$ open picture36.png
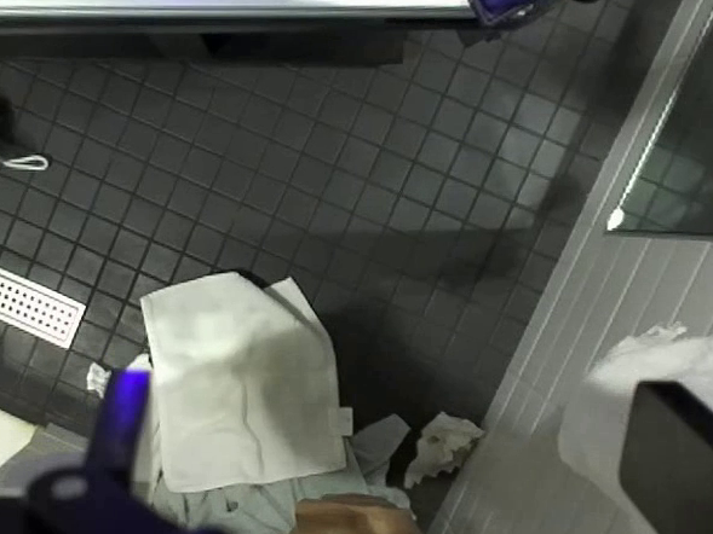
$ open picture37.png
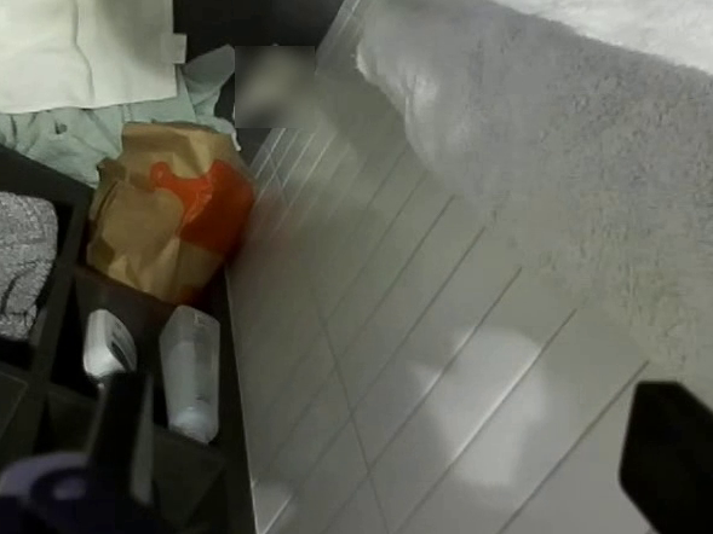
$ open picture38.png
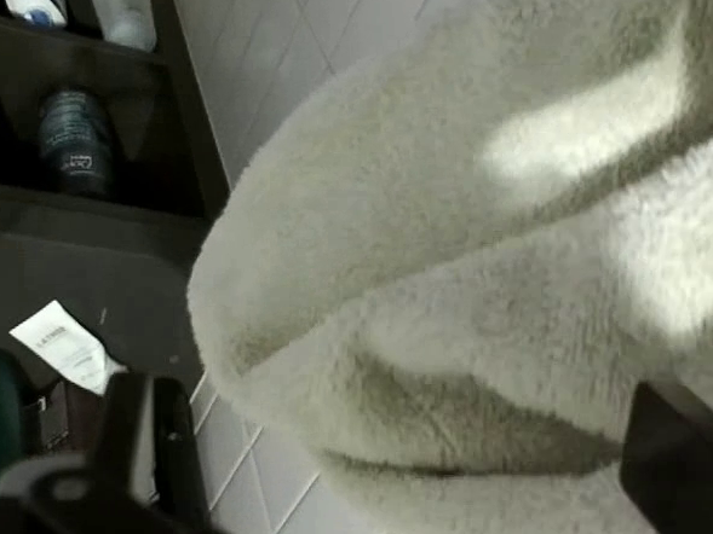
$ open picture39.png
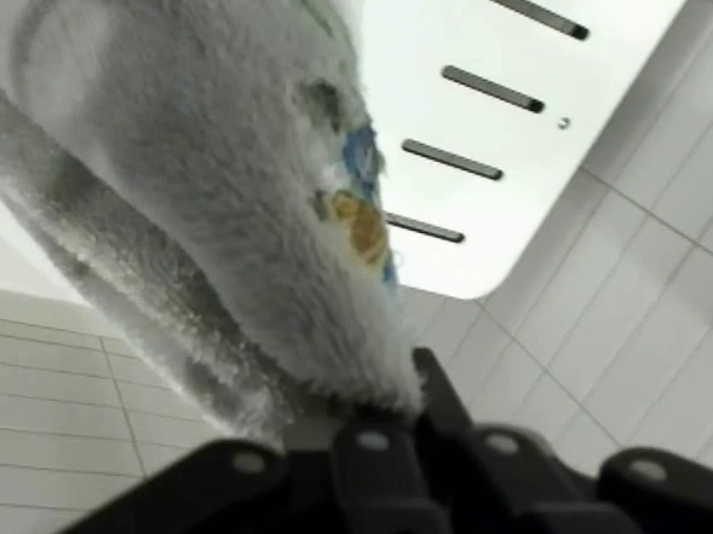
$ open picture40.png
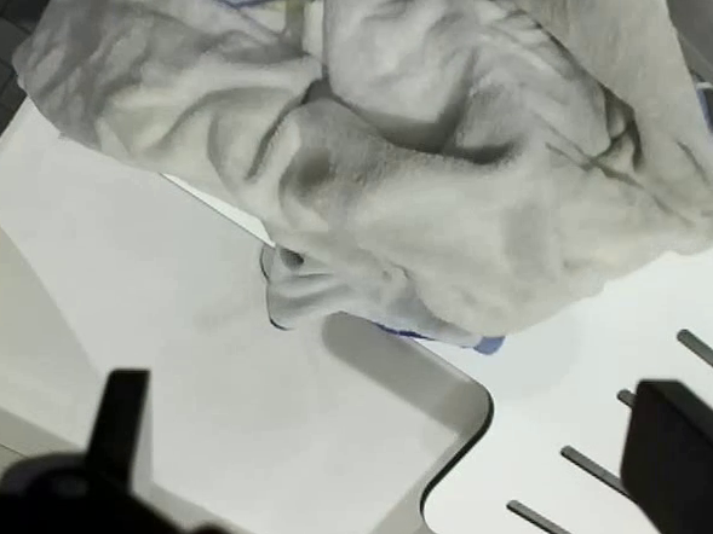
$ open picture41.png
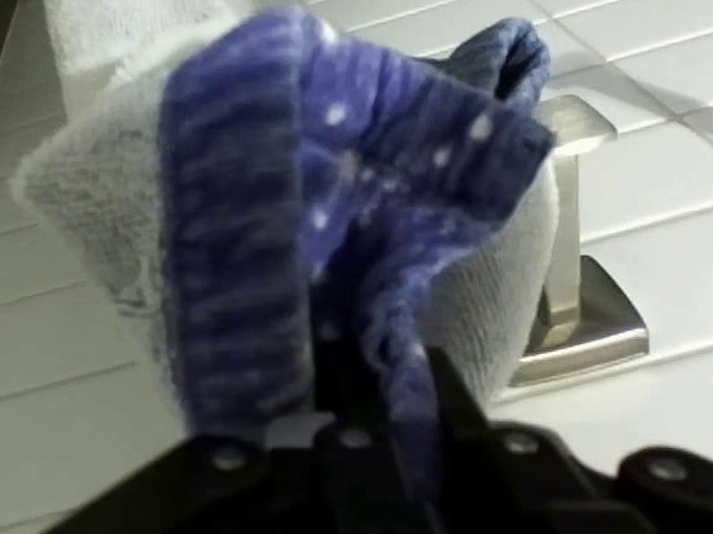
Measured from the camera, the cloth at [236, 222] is fourteen centimetres away.
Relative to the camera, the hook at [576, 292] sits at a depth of thirty-one centimetres.
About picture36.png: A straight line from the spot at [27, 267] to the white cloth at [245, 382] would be thirty-eight centimetres long.
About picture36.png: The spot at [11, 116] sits one hundred twenty-nine centimetres from the camera.
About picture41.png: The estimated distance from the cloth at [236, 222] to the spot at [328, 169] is two centimetres.
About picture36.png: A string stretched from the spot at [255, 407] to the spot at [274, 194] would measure thirty-two centimetres.
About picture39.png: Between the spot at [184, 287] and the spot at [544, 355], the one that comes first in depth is the spot at [184, 287].
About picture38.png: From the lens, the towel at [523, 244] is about twenty centimetres away.
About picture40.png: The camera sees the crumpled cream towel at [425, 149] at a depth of sixty-five centimetres.
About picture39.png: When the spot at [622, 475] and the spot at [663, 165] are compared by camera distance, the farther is the spot at [663, 165].
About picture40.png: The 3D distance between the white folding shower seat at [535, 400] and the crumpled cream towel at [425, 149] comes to forty-six centimetres.
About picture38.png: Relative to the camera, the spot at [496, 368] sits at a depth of nineteen centimetres.
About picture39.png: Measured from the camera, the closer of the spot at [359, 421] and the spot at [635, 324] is the spot at [359, 421].
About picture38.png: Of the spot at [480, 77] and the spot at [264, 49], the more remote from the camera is the spot at [264, 49].
